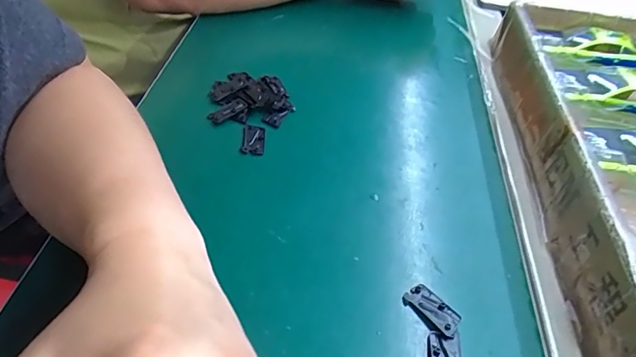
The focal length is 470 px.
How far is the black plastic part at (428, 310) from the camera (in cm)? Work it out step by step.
Edges: (408, 290), (457, 332)
Physical span ≈ 3.8 cm
Span in pixels = √((457 - 408)² + (332 - 290)²) = 65 px
Depth = focal length × physical span / span in pixels = 470 × 3.8 / 65 = 27.5 cm
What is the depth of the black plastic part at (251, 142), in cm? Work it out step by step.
Edges: (255, 125), (251, 155)
Physical span ≈ 2.4 cm
Span in pixels = √((255 - 251)² + (155 - 125)²) = 30 px
Depth = focal length × physical span / span in pixels = 470 × 2.4 / 30 = 37.6 cm
